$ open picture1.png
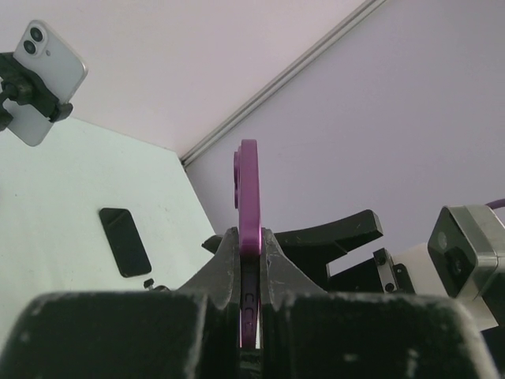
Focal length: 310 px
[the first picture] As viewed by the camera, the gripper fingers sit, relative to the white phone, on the right.
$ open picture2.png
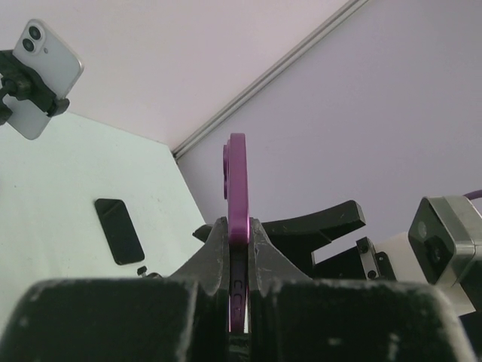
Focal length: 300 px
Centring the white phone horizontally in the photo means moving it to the right.
